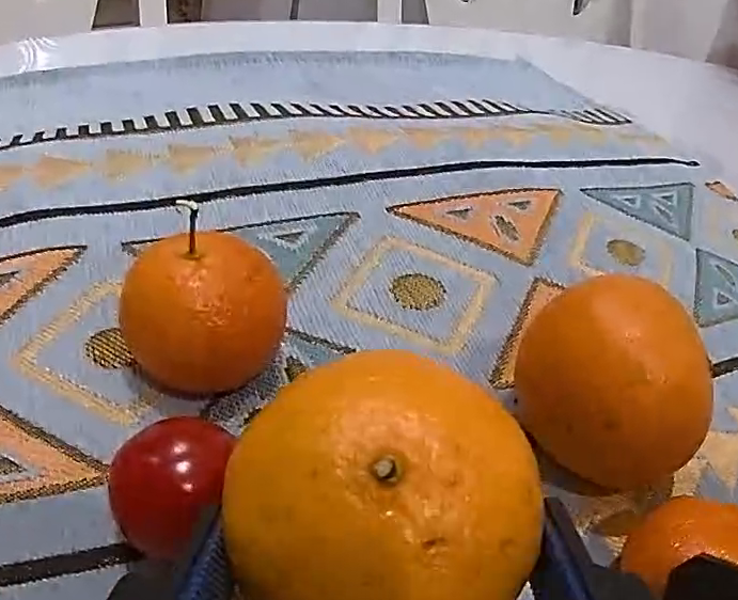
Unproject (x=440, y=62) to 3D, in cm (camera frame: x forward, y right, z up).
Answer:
(43.9, 4.9, 16.6)

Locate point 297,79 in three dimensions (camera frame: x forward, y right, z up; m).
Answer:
(0.366, -0.041, 0.128)

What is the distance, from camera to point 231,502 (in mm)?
103

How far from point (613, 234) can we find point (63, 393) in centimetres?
22.6

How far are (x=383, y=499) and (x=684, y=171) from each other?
12.78 inches

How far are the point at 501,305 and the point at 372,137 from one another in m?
0.111

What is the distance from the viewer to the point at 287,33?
1.477ft

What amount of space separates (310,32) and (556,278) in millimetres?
309

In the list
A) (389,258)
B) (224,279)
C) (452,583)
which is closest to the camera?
(452,583)

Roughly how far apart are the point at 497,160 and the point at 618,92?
0.262m

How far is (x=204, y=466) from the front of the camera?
0.422ft

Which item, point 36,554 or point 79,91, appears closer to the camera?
point 36,554

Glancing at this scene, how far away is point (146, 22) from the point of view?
544mm

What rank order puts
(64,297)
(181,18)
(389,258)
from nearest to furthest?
1. (64,297)
2. (389,258)
3. (181,18)

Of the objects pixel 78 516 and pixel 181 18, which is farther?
pixel 181 18

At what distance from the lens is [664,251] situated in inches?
10.73

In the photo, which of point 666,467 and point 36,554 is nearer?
point 36,554

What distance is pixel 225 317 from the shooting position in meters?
0.163

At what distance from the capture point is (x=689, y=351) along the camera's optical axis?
0.154 metres

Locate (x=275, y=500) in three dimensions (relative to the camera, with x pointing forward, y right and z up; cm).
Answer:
(9.5, -1.4, -3.0)

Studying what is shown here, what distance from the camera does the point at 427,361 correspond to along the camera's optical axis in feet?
0.363

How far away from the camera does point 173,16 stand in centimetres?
153.8
